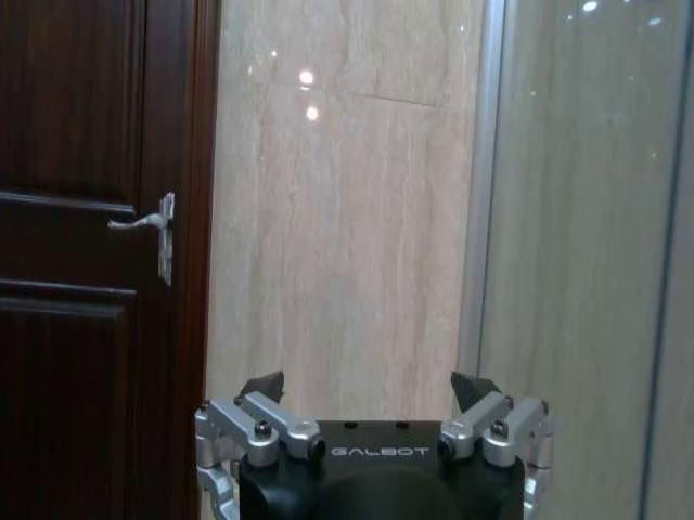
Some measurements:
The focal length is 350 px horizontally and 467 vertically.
**Roughly how far is the spot at column 464, row 72 from the spot at column 242, row 61 in the actual scene? Reply in plain English.**
Between the spot at column 464, row 72 and the spot at column 242, row 61, the distance is 437 millimeters.

**Roughly how far is the spot at column 61, row 354 from the spot at column 612, row 441 in the actual scene? Reply in plain English.**
Between the spot at column 61, row 354 and the spot at column 612, row 441, the distance is 1008 millimeters.

**Roughly how far is the spot at column 11, row 392 from the spot at column 325, row 47 in the actual scene? Reply in plain English.**
Between the spot at column 11, row 392 and the spot at column 325, row 47, the distance is 881 millimeters.

**what depth is the spot at column 61, row 354 at
Reply in plain English.**
The spot at column 61, row 354 is at a depth of 767 millimeters.

**If I'm looking through this camera, how far away is the spot at column 612, row 441? Reply in plain English.**
The scene depth at the spot at column 612, row 441 is 387 millimeters.

